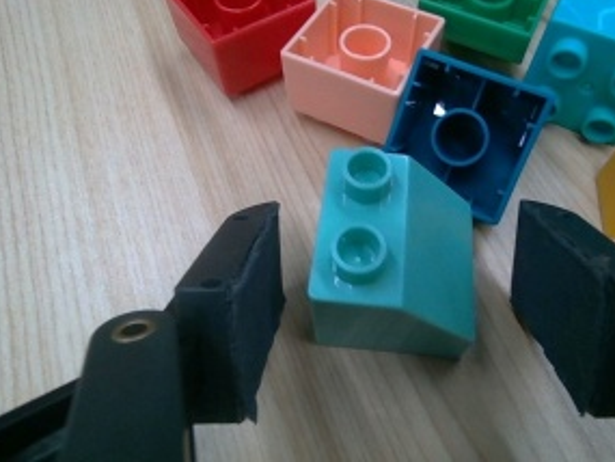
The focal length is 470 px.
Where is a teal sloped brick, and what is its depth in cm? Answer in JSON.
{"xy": [393, 257], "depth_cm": 8.1}
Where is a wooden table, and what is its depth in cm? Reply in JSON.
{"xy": [33, 160], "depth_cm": 12.5}
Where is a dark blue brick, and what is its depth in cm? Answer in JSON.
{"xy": [465, 132], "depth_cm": 11.3}
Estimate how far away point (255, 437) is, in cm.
9.3
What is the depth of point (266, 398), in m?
0.097
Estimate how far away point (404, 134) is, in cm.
11.4
